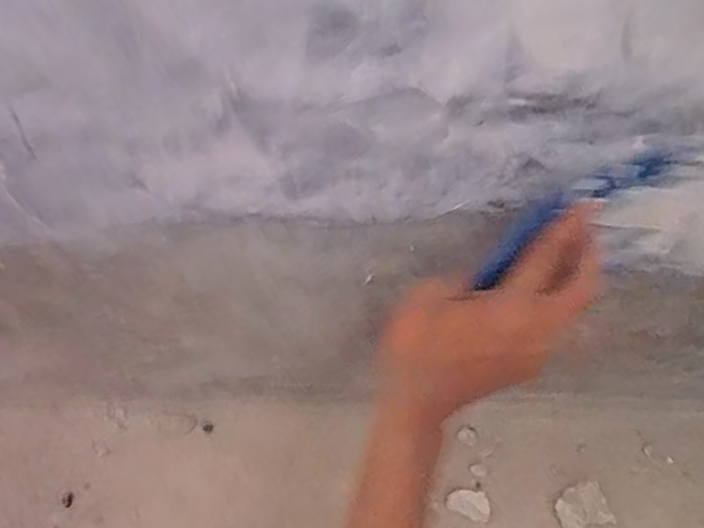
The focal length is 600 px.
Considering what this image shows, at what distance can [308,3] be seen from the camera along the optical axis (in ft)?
0.889

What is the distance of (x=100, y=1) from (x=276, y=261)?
18.9 cm

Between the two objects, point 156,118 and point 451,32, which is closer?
point 451,32

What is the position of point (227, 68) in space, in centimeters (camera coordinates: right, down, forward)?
(-6.0, -9.6, 29.9)

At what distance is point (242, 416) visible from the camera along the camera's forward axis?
1.946 ft

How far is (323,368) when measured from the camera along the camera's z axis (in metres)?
0.517

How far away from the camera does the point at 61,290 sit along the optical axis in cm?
46.3

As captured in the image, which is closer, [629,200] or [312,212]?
[629,200]

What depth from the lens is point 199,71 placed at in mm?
301

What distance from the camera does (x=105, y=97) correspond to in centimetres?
32.0

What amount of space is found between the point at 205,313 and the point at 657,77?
0.342 meters

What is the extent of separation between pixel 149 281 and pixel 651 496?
1.486 ft

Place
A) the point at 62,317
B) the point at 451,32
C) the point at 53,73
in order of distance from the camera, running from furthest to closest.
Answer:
the point at 62,317
the point at 53,73
the point at 451,32

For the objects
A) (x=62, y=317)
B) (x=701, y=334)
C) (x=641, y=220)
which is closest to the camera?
(x=641, y=220)

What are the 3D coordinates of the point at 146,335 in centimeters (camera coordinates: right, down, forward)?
(-17.0, 6.0, 50.4)

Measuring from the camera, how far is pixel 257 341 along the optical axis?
49.4 centimetres

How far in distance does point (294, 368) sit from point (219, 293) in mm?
111

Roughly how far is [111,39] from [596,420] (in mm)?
503

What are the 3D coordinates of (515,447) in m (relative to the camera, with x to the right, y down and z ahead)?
(0.152, 0.170, 0.549)

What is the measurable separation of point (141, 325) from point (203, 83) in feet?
0.825

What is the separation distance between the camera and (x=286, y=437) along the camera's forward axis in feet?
1.885

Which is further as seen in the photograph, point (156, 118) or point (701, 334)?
point (701, 334)

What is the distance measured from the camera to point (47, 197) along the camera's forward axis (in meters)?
0.378
